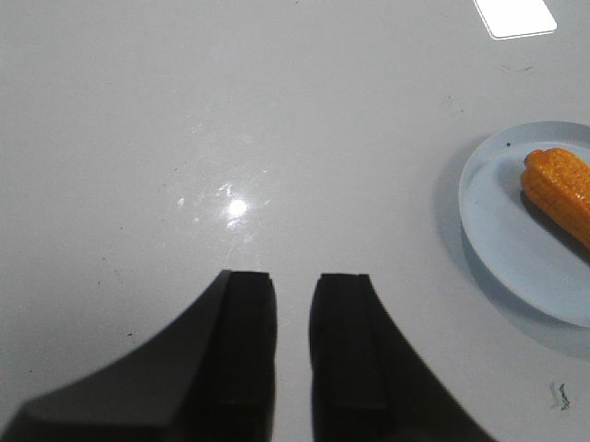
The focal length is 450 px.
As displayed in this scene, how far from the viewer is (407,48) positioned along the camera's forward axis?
482 mm

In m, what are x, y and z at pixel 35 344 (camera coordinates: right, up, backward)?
(-0.196, -0.109, -0.343)

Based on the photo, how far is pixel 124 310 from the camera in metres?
0.354

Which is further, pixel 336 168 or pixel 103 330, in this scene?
pixel 336 168

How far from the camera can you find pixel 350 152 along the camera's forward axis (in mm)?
420

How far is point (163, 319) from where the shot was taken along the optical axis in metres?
0.350

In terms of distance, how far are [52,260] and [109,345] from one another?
0.093 metres

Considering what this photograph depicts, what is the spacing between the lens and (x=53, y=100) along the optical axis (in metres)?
0.462

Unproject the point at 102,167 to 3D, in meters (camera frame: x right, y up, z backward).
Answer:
(-0.178, 0.031, -0.421)

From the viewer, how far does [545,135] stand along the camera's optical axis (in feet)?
1.364

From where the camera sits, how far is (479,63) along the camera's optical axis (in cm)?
46.8

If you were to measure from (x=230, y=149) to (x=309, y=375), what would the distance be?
21.2 centimetres

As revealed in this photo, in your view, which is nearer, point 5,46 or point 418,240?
point 418,240

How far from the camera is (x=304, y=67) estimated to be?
0.474 metres

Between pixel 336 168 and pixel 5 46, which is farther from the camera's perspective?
pixel 5 46

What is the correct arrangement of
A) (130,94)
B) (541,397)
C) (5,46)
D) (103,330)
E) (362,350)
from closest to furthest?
1. (362,350)
2. (541,397)
3. (103,330)
4. (130,94)
5. (5,46)

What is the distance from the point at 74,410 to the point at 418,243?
13.34 inches

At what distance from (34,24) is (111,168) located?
0.778 ft

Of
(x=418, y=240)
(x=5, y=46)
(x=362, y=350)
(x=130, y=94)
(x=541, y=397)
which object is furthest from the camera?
(x=5, y=46)

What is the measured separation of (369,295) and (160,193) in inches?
12.99

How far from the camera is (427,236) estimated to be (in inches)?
14.80

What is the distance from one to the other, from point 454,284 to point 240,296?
28.9 centimetres

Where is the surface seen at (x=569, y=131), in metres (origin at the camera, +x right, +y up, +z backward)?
(0.247, 0.063, -0.412)
